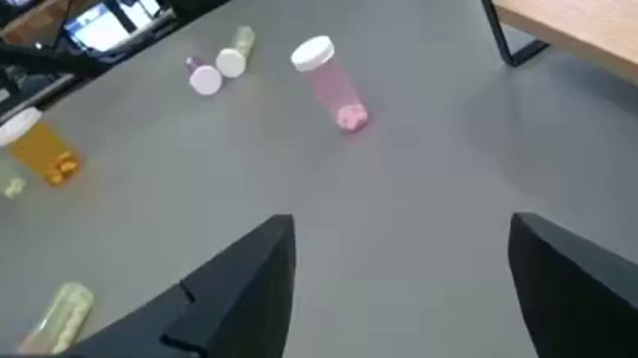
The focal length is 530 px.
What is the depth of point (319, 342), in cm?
24.6
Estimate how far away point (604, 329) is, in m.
0.074
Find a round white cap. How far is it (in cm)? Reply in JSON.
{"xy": [13, 129], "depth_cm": 50.3}
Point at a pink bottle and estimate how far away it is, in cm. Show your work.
Location: (314, 59)
Endpoints: (306, 41), (352, 131)
Span in the image = √((352 − 306)² + (131 − 41)²) = 101 px
Actual span ≈ 6.6 cm
Depth = focal length × actual span ÷ span in the image = 530 × 6.6 ÷ 101 = 34.6 cm
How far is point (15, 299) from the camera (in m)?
0.396
